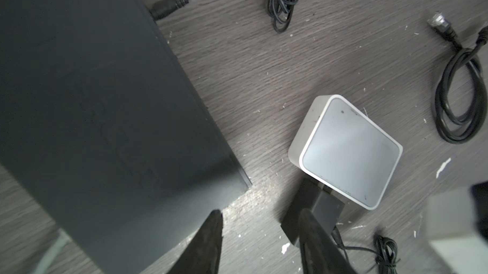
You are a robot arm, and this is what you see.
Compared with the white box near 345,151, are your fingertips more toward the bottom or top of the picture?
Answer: Bottom
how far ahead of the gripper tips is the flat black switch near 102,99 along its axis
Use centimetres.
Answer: 3.7
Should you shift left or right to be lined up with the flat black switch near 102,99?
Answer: left
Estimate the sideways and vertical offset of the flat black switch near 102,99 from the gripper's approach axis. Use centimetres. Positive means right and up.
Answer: [-8.9, 5.1]
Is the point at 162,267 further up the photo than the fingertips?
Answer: No
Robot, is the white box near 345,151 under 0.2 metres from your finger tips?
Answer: Yes
